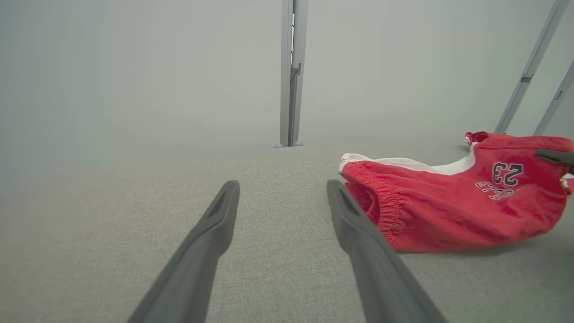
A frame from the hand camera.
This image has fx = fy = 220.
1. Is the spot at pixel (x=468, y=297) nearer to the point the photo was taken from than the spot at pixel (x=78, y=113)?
Yes
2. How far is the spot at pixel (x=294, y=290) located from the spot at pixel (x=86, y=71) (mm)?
727 mm
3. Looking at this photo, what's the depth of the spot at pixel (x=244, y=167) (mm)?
370 mm
